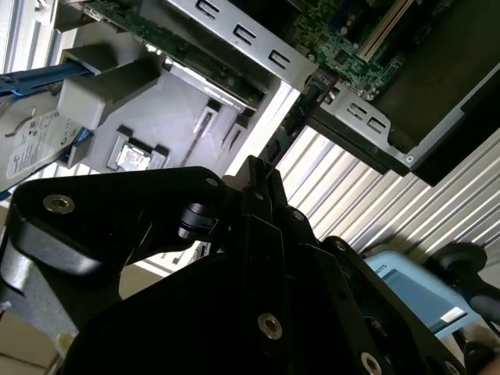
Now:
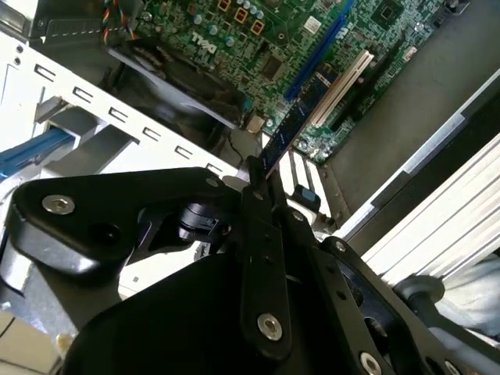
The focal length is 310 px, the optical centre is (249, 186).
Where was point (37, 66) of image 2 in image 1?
out of view
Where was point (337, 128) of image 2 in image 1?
[385, 64]
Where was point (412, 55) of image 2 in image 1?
out of view
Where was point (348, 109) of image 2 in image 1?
[398, 42]
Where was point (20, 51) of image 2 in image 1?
out of view
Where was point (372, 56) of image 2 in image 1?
out of view
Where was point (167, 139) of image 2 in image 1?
[226, 15]
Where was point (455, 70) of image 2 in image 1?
out of view
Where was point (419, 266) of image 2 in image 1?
[461, 232]
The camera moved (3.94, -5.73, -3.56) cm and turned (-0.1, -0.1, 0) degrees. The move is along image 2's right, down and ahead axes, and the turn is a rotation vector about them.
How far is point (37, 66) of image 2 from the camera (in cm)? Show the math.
Match in image 1: out of view, so can't triangulate
Estimated depth ~ 17.2 cm
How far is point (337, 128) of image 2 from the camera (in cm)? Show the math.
Match in image 1: (385, 64)
Lens distortion: small
Corrected for the turn = (385, 64) rotated by (0.1, 0.1, 0) degrees = (386, 63)
Disparity in y = 63 - 128 = -65 px
Pixels from centre = 63 - 186 = -123 px
Depth = (focal length * move down - pixels from centre * move ahead) / disparity = (310 * (-5.73) - (-123) * (-3.56)) / (-65) = (-1776.3 - 437.88) / (-65) = -2214.18 / (-65) = 34.1 cm
